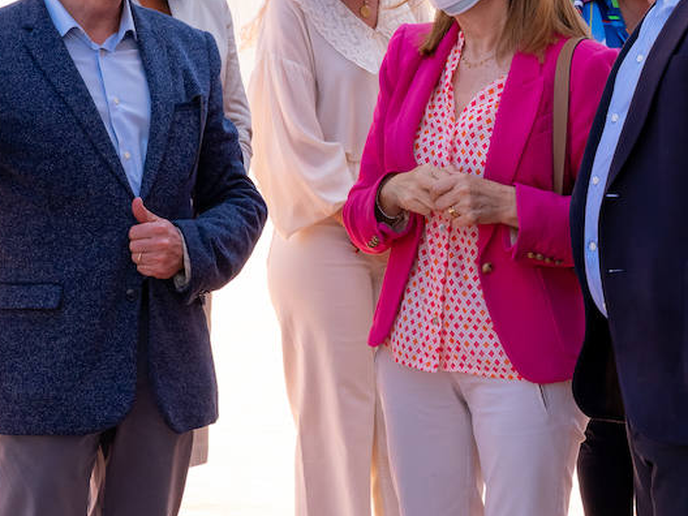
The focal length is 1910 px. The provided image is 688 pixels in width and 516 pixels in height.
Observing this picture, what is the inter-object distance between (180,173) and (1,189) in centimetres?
40

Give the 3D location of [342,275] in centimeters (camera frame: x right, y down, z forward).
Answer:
(-1, 5, 525)

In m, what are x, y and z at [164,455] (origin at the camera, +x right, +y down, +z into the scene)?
(-0.39, 0.43, 4.19)

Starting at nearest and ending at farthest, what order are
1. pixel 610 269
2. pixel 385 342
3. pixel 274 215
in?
pixel 610 269
pixel 385 342
pixel 274 215

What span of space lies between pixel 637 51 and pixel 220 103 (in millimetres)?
1145

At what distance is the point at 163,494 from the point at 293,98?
1.41 metres

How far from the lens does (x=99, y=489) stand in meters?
4.22

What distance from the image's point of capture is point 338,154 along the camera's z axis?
5164 millimetres

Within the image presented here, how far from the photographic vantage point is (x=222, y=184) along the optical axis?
4.42 m

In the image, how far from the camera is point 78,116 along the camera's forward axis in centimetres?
404

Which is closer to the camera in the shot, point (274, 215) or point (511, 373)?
point (511, 373)

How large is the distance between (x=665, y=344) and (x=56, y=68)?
4.66ft

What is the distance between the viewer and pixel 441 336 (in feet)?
13.9

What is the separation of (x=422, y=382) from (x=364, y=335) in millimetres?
999

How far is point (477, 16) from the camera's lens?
4.37 metres

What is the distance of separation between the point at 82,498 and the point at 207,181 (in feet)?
2.62

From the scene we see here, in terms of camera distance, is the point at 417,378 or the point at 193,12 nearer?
the point at 417,378

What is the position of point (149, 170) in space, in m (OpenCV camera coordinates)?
(-0.42, -0.19, 4.15)

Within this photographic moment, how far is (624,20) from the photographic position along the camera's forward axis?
6.42m

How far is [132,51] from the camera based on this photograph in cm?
429

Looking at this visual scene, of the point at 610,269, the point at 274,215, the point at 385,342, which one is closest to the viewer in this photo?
the point at 610,269

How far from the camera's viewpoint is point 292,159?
517cm

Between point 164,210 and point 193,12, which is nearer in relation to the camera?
point 164,210
